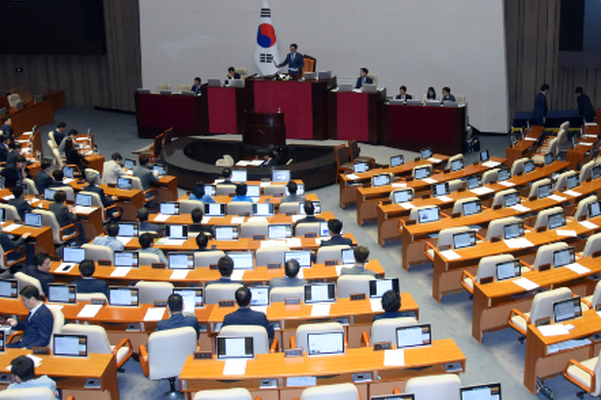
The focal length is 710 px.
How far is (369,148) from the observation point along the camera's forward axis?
15883 mm

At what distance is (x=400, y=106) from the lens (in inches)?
623

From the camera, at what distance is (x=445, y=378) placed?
18.6ft

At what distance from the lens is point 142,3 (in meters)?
19.4

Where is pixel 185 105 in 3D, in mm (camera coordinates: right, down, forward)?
(-2795, -2312, 17413)

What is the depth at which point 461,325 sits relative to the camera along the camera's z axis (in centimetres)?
849

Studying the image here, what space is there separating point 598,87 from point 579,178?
19.8ft

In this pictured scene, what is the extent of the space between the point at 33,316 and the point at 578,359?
5.37 m

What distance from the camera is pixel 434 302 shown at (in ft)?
29.9

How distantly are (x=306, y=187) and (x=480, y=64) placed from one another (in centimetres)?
604

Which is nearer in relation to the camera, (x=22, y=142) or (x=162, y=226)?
(x=162, y=226)

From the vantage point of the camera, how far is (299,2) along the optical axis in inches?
711

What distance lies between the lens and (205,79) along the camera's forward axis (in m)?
19.5

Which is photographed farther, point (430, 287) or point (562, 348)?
point (430, 287)

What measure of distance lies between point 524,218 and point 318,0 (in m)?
9.64

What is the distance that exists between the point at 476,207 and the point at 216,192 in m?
4.31

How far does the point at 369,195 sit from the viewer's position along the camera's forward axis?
38.6 ft

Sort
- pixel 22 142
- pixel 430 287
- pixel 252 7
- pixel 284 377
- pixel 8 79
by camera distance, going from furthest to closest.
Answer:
pixel 8 79
pixel 252 7
pixel 22 142
pixel 430 287
pixel 284 377

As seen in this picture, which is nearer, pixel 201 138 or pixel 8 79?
pixel 201 138

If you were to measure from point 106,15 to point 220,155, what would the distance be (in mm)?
7734

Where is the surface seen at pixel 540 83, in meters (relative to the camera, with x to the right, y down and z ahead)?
(6.04, -2.93, 17.59)

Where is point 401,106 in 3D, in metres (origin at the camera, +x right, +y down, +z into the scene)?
(2.28, -2.09, 15.82)

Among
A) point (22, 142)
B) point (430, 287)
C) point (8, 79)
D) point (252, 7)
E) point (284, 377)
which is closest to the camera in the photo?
point (284, 377)
